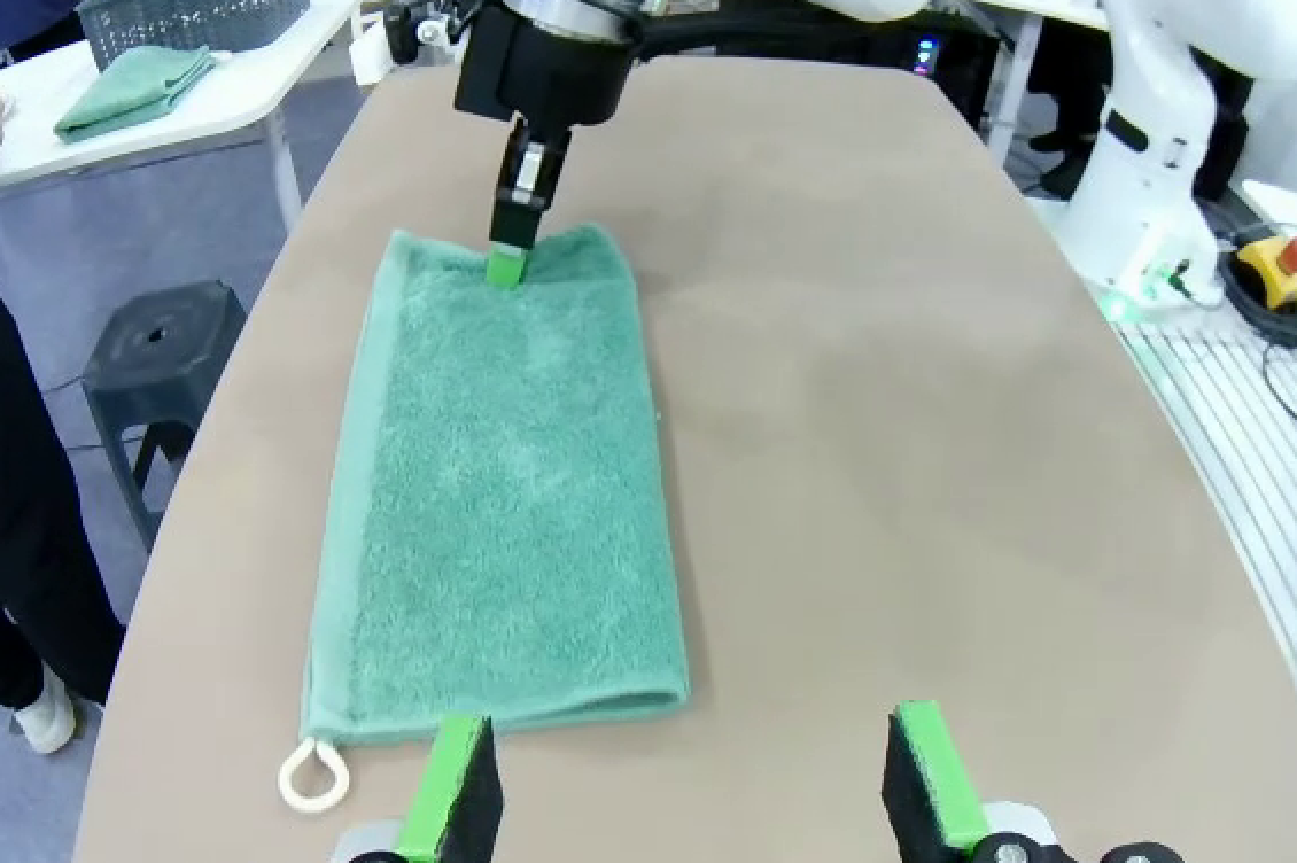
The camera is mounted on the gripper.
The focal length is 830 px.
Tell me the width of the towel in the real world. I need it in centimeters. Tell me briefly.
The width of the towel is 17 cm.
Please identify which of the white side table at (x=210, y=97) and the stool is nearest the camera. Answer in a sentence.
When the white side table and the stool are compared by distance to the camera, the closer is the white side table.
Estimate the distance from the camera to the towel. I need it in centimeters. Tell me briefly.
The depth of the towel is 41 cm.
